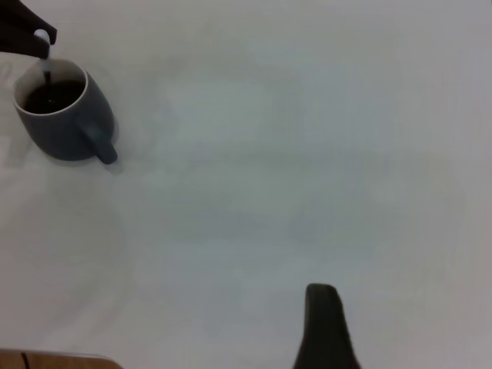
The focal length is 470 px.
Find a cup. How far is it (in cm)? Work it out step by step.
Pixel: (75, 132)
Endpoints: (32, 139), (103, 94)
Size in pixels = √((103 − 32)² + (139 − 94)²) = 84 px
Actual size ≈ 9.3 cm
Depth = focal length × actual size / size in pixels = 470 × 9.3 / 84 = 52.0 cm
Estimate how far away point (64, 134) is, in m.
0.517
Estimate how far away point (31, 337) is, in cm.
45.3
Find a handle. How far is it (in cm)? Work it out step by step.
Pixel: (103, 149)
Endpoints: (85, 118), (112, 162)
Size in pixels = √((112 − 85)² + (162 − 118)²) = 52 px
Actual size ≈ 5.8 cm
Depth = focal length × actual size / size in pixels = 470 × 5.8 / 52 = 52.4 cm
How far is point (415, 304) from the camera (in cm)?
46.5
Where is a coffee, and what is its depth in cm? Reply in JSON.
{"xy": [50, 98], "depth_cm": 53.7}
